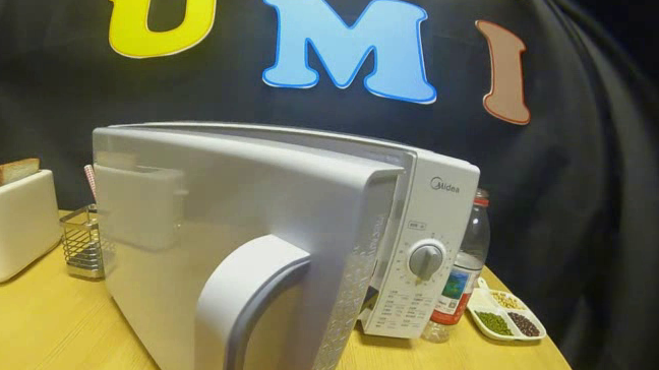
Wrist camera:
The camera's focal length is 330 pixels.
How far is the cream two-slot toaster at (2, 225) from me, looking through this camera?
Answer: 0.304 meters
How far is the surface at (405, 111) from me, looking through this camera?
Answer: 0.651 meters
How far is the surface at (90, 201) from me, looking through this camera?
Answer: 0.676 meters
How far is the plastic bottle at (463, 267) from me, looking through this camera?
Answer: 0.362 meters
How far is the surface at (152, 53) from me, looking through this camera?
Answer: 0.642 meters
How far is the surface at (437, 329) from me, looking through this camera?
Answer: 0.381 meters
